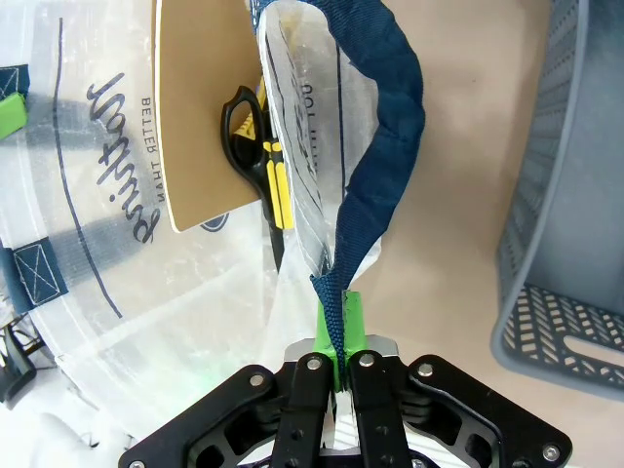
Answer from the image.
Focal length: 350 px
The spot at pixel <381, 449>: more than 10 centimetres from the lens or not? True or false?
False
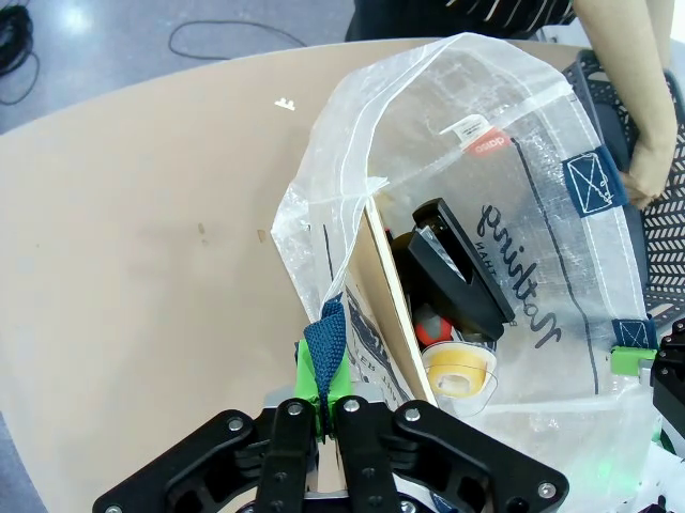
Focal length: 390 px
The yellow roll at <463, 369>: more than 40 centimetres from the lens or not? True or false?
False
